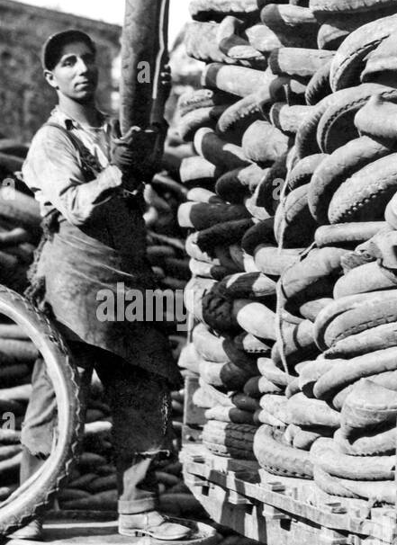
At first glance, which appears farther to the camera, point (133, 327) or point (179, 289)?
point (179, 289)

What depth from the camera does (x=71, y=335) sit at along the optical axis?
15.5 ft

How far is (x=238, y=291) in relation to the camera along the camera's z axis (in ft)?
18.4

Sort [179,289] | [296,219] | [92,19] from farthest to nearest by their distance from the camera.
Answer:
[92,19] > [179,289] > [296,219]

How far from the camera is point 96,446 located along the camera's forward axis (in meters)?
7.17

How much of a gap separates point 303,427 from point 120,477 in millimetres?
657

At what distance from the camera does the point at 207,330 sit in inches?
242

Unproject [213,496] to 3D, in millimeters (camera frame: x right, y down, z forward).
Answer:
(64, 931, 5840)

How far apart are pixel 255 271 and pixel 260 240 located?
145 mm

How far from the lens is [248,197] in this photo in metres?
5.82

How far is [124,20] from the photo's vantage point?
4.41 m

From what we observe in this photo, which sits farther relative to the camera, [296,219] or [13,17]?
[13,17]

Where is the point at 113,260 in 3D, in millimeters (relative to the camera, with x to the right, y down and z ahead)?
(-281, -40, 4705)

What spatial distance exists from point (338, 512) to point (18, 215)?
324 cm

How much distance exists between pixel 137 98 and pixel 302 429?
1.29 metres

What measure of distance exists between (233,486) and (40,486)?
1.14m

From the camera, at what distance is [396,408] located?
409 cm

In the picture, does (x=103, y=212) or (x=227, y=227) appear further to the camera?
(x=227, y=227)

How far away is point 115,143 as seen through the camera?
4.50 meters

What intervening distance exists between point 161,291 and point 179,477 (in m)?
3.16

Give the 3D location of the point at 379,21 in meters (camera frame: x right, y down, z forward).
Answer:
(0.54, -0.75, 4.29)

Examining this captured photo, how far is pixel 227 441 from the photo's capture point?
576 centimetres

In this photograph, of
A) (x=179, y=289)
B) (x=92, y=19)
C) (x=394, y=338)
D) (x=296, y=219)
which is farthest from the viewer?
(x=92, y=19)
